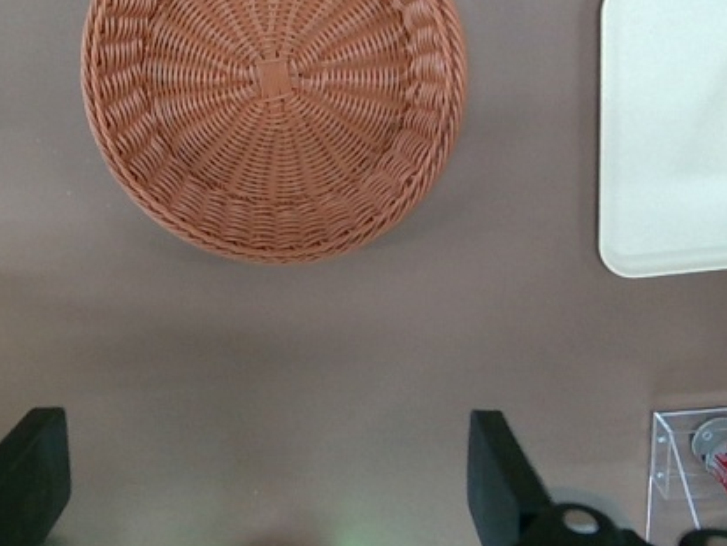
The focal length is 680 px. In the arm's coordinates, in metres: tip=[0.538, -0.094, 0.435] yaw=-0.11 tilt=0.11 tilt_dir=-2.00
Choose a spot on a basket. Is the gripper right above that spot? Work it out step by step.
Basket: at (273, 65)
Where the gripper would land: (324, 128)
Gap right in the picture ≈ -0.042 m
Gap up in the picture ≈ 0.052 m
Picture right, in the arm's axes = (cos(yaw), sin(yaw)) = (cos(-0.11), sin(-0.11)) = (0.994, -0.110)
Picture up, in the arm's axes = (-sin(yaw), cos(yaw)) = (0.110, 0.994)
Move = gap right × picture right + gap up × picture up = -0.042 × (0.994, -0.110) + 0.052 × (0.110, 0.994) = (-0.036, 0.056) m
New position = tip + move = (0.538, -0.094) + (-0.036, 0.056) = (0.502, -0.038) m
Length of the move = √((-0.036)² + 0.056²) = 0.067 m
Lined up (within 0.02 m)? 0.067 ≥ 0.02, so no
